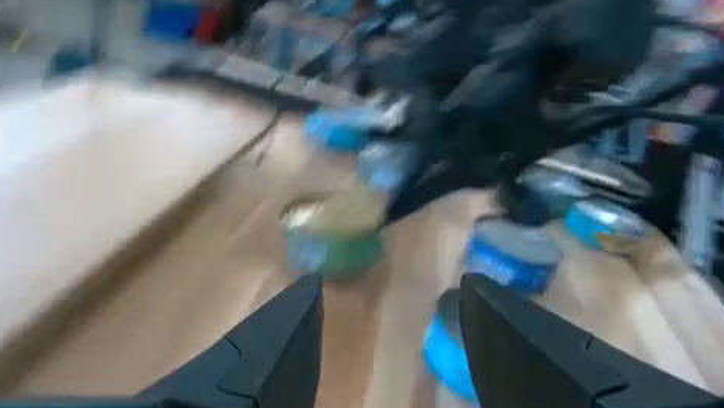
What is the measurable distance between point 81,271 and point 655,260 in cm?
59.5

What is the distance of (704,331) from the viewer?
46.6cm

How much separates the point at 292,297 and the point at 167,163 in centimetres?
33.1

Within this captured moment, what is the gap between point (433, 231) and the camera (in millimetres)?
505

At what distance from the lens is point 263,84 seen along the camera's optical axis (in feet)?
2.467

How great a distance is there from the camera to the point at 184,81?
2.357 feet

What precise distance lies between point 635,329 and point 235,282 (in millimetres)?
342

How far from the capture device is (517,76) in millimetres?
337

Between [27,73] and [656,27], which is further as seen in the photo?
[27,73]

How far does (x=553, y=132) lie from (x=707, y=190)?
448mm

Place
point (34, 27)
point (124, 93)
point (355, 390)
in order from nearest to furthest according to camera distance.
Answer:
point (355, 390) → point (124, 93) → point (34, 27)

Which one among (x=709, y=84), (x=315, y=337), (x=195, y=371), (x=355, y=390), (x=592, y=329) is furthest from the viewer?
(x=709, y=84)

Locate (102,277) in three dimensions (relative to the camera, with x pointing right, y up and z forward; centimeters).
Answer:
(-16.7, -4.7, 31.7)

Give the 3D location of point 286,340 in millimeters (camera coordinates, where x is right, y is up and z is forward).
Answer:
(-11, -20, 72)

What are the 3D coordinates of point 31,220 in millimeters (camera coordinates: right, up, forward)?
(-189, -9, 280)

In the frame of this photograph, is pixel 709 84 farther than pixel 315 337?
Yes

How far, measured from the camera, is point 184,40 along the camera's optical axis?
13.897ft

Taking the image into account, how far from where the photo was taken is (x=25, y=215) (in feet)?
0.921

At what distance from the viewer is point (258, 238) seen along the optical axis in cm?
40.8

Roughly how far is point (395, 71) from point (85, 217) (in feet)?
0.773

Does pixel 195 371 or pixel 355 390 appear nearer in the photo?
pixel 195 371

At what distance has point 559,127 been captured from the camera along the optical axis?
33.9 cm

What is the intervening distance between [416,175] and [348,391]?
16.8 centimetres
